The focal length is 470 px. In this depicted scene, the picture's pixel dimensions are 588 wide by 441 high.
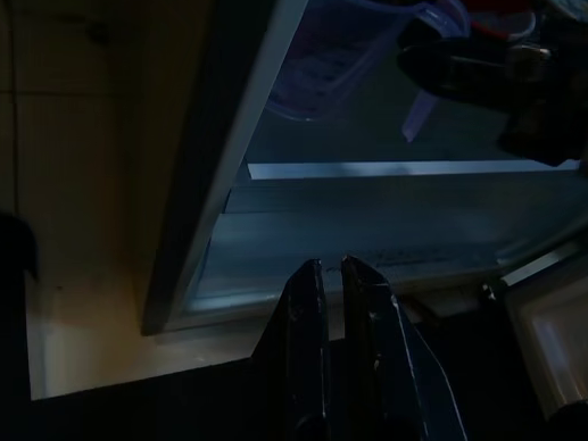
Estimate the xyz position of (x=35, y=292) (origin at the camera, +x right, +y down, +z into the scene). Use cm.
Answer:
(-26.8, 7.5, 48.8)

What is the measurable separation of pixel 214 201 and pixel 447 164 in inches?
7.26

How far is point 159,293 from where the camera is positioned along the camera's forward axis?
1.303 ft

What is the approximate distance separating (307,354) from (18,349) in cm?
48.0

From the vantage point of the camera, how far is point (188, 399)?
483 mm

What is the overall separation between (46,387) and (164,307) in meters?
0.147

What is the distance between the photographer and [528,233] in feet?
1.777

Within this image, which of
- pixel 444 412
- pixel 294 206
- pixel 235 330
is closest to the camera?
pixel 444 412

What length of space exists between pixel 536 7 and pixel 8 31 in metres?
0.664

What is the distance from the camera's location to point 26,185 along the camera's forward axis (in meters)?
0.548

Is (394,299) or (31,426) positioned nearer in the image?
(394,299)

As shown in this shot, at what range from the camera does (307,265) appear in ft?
0.341

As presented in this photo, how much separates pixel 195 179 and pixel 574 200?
420 millimetres

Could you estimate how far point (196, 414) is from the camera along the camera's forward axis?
0.479 m

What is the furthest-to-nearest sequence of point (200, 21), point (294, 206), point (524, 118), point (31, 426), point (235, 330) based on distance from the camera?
1. point (235, 330)
2. point (31, 426)
3. point (294, 206)
4. point (524, 118)
5. point (200, 21)

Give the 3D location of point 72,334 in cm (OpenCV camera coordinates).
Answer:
(-22.7, 11.7, 47.9)

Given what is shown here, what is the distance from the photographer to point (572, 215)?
52.5 centimetres

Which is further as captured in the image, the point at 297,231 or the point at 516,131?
the point at 297,231

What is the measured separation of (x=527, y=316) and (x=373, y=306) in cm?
58.9

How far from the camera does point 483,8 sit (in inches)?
16.29

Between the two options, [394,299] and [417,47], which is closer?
[394,299]

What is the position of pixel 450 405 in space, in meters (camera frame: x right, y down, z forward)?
(0.023, 0.027, 0.066)

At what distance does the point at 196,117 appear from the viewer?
0.219m
